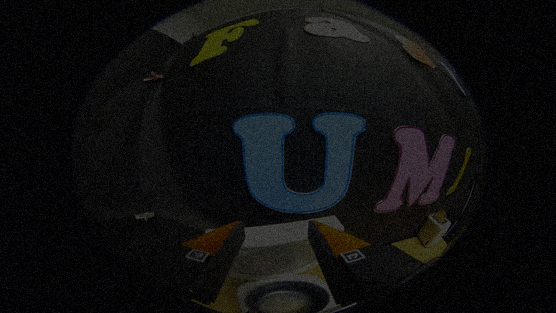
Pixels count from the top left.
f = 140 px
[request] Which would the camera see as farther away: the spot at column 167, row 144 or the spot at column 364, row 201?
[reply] the spot at column 167, row 144
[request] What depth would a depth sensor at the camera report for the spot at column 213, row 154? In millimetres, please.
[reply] ~397 millimetres
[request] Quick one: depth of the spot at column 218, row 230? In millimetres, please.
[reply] ~112 millimetres
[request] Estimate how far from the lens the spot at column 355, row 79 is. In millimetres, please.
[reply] ~264 millimetres
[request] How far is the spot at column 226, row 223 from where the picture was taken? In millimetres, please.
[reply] ~497 millimetres
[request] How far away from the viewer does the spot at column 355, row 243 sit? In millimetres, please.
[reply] ~80 millimetres
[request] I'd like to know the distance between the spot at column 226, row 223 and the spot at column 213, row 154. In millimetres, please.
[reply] ~334 millimetres
